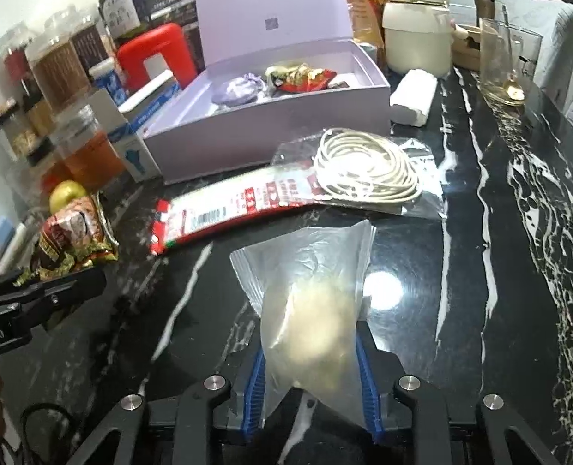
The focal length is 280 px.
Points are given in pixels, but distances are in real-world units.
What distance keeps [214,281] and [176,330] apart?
1.58 inches

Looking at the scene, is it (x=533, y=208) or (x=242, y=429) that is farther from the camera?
(x=533, y=208)

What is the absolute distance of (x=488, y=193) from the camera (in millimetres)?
171

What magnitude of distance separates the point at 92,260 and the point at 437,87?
41.3 cm

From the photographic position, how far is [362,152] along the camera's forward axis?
0.654 ft

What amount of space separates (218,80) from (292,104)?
0.245m

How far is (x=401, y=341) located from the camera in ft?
0.408

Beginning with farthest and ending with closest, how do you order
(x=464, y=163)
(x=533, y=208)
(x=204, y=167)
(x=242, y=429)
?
(x=204, y=167)
(x=464, y=163)
(x=533, y=208)
(x=242, y=429)

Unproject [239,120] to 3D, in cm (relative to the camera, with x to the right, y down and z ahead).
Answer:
(-3.9, -9.2, 22.0)

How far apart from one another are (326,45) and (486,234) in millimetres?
339

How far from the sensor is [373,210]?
0.591 feet

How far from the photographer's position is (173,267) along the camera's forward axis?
0.635ft

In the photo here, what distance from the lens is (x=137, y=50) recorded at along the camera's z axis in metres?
0.277

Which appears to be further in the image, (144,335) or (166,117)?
(166,117)

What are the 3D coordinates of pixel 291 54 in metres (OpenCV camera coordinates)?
(0.001, -0.259, 0.356)

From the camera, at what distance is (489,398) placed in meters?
0.053

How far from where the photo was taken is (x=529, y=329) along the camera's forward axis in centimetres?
10.4
